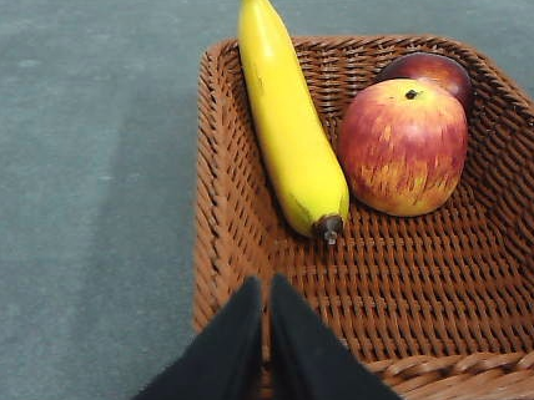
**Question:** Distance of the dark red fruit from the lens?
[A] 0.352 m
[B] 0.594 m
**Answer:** A

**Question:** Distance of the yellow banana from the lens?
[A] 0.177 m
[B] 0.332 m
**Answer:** B

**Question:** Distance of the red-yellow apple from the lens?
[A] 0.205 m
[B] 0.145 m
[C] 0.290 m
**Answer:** C

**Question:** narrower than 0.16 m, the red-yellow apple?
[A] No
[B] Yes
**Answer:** B

